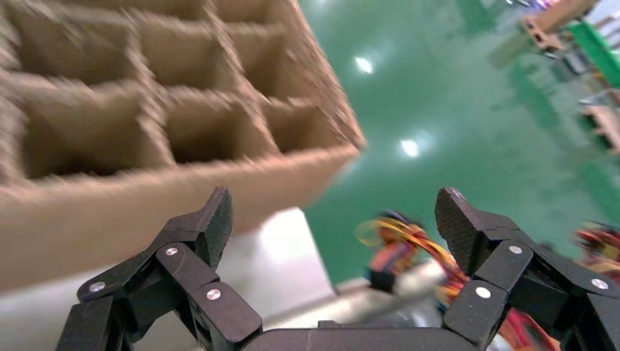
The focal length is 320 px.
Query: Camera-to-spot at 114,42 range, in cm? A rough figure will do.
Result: 28 cm
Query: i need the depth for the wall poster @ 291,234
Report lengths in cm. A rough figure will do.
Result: This photo doesn't show any wall poster.
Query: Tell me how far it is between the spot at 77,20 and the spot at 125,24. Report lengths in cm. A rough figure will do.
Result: 3 cm
